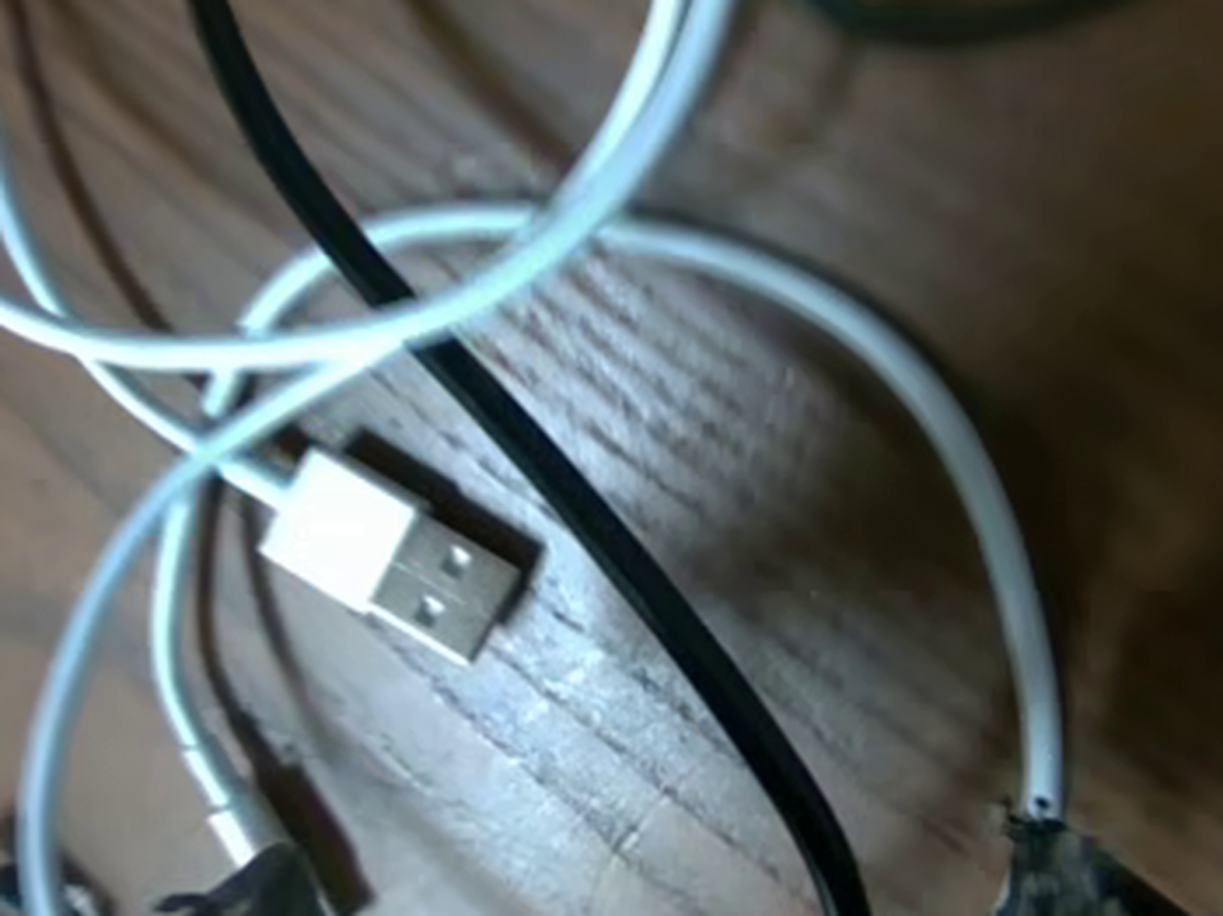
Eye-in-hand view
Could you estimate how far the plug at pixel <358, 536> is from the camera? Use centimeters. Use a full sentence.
Along the camera's viewing axis, the plug at pixel <358, 536> is 12.0 centimeters out.
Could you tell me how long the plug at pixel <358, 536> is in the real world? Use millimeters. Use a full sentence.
Tip to tip, the plug at pixel <358, 536> measures about 26 millimeters.
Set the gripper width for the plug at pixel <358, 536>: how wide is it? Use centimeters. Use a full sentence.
A gripper closing on the plug at pixel <358, 536> needs an opening of about 1.3 centimeters.
